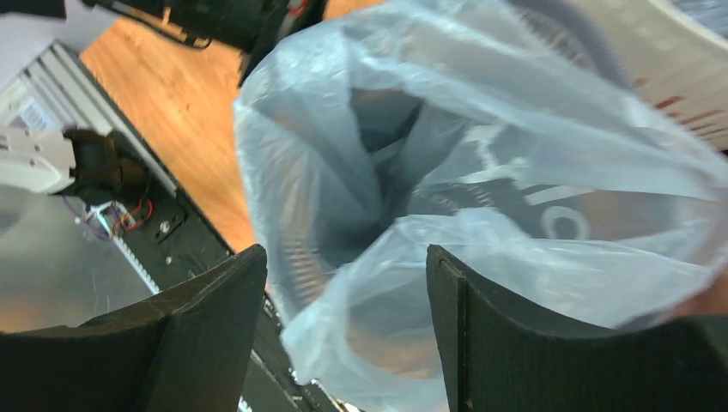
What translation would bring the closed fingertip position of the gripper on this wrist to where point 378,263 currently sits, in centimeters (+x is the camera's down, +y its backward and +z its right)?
(1.4, -5.8, 1.6)

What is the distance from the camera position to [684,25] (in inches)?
8.37

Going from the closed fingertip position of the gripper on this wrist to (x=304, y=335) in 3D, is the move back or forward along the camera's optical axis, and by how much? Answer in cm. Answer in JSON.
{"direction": "forward", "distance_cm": 6.0}

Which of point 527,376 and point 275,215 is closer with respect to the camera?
point 527,376

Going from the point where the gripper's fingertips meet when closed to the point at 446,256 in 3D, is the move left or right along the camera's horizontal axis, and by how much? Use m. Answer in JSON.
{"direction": "right", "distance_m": 0.036}

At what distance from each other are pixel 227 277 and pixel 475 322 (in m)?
0.068

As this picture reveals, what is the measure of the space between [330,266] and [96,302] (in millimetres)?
476

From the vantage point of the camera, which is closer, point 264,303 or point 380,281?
point 380,281

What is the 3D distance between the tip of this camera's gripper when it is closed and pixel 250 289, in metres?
0.041

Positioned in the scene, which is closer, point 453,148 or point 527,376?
point 527,376

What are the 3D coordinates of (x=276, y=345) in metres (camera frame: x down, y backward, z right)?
(0.202, -0.526, -0.121)

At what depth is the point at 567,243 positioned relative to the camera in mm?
193

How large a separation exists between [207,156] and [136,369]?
0.561 metres

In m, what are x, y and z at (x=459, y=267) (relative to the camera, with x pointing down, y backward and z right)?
(0.020, -0.114, 0.031)

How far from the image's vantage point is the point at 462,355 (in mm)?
96

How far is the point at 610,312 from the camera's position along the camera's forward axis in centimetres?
18.5

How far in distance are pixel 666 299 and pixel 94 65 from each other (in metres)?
0.803

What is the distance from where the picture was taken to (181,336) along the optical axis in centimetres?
7.7

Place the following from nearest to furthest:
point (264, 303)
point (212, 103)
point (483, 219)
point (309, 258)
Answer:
point (483, 219) < point (309, 258) < point (264, 303) < point (212, 103)

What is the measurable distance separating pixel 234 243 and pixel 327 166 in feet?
1.034

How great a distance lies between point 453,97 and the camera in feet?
0.721

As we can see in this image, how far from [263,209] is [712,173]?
261 millimetres

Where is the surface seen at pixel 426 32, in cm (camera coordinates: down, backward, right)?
(-10.7, -22.8, 4.1)

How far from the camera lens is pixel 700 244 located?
19.3cm

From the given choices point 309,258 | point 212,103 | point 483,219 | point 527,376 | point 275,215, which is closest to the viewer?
point 527,376

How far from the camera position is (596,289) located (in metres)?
0.186

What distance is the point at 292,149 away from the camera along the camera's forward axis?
0.866ft
